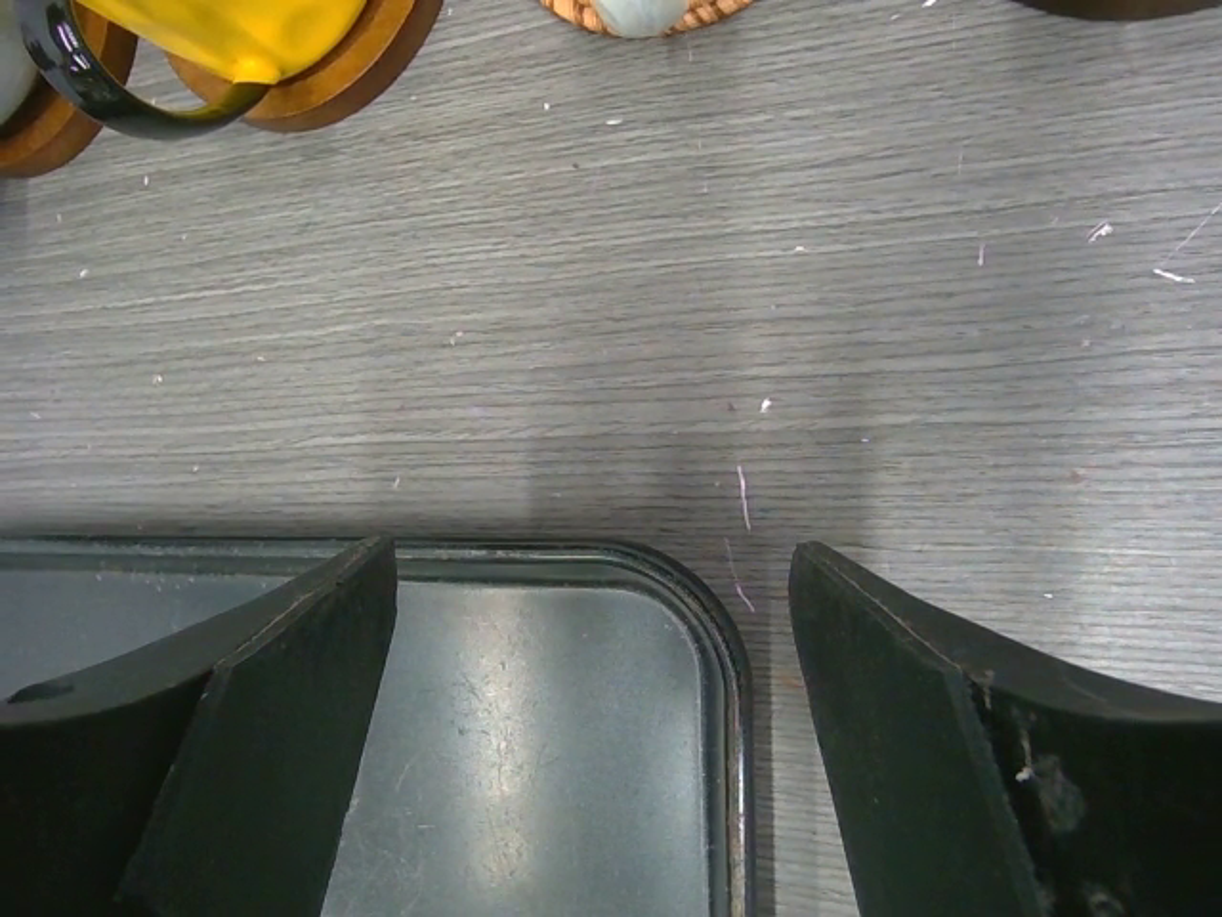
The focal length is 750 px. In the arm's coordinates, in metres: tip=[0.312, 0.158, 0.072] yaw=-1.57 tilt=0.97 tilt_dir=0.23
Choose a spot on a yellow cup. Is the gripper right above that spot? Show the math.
Yellow cup: at (249, 39)
Spot straight below the gripper: (637, 547)
Gap right in the picture ≈ -0.107 m
Gap up in the picture ≈ 0.139 m
Picture right, in the arm's axes = (cos(yaw), sin(yaw)) = (cos(-1.57), sin(-1.57)) = (0.001, -1.000)
Picture up, in the arm's axes = (-sin(yaw), cos(yaw)) = (1.000, 0.001)
Move = gap right · picture right + gap up · picture up = -0.107 · (0.001, -1.000) + 0.139 · (1.000, 0.001) = (0.139, 0.107) m
New position = tip + move = (0.312, 0.158) + (0.139, 0.107) = (0.451, 0.265) m
Length of the move = √(0.139² + 0.107²) = 0.175 m
Lined up (within 0.02 m)? 0.175 ≥ 0.02, so no
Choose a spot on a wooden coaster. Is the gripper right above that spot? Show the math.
Wooden coaster: at (375, 52)
Spot straight below the gripper: (637, 547)
Gap right in the picture ≈ -0.083 m
Gap up in the picture ≈ 0.145 m
Picture right, in the arm's axes = (cos(yaw), sin(yaw)) = (cos(-1.57), sin(-1.57)) = (0.001, -1.000)
Picture up, in the arm's axes = (-sin(yaw), cos(yaw)) = (1.000, 0.001)
Move = gap right · picture right + gap up · picture up = -0.083 · (0.001, -1.000) + 0.145 · (1.000, 0.001) = (0.145, 0.083) m
New position = tip + move = (0.312, 0.158) + (0.145, 0.083) = (0.457, 0.241) m
Length of the move = √(0.145² + 0.083²) = 0.167 m
Lined up (within 0.02 m)? 0.167 ≥ 0.02, so no
